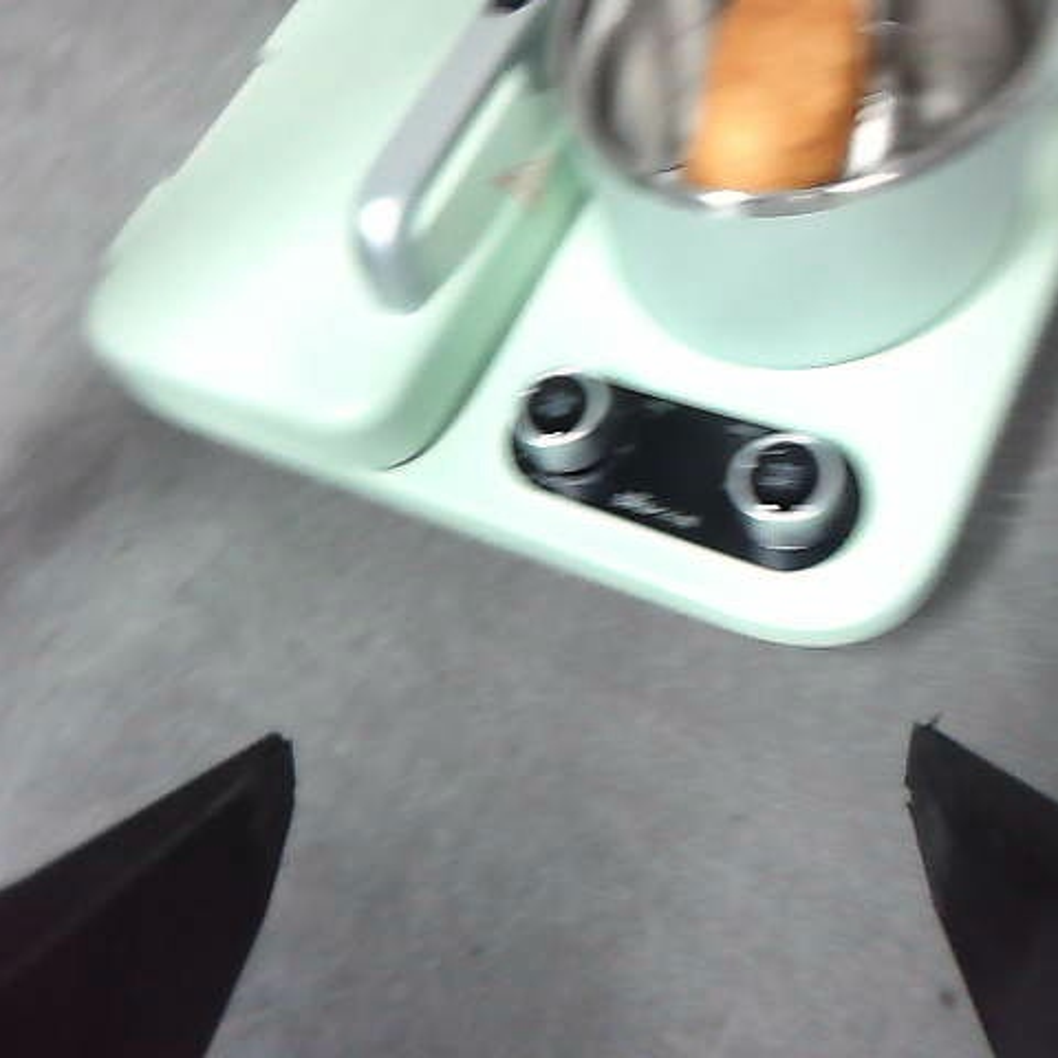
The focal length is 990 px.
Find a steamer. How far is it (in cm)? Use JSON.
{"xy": [812, 243], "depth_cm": 29.4}
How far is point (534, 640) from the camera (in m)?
0.392
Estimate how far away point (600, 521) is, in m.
0.346
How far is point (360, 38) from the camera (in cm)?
43.8
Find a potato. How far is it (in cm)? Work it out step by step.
Position in the image: (776, 89)
Opposite edges: (703, 78), (859, 111)
Size in the image = sqrt((859 - 703)^2 + (111 - 78)^2) = 159 px
True size ≈ 4.9 cm
Distance from the camera = focal length * true size / size in the image = 990 * 4.9 / 159 = 30.5 cm
